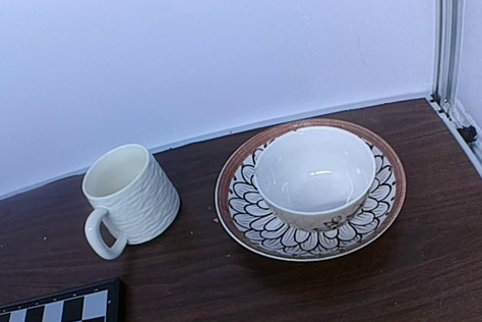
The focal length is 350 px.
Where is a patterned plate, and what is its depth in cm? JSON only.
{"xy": [247, 219], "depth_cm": 37.5}
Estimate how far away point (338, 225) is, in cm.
31.8
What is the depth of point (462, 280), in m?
0.27
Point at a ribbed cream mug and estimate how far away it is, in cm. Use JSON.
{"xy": [132, 197], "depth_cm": 37.0}
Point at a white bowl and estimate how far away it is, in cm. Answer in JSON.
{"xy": [315, 173], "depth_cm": 35.8}
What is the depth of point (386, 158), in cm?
34.9
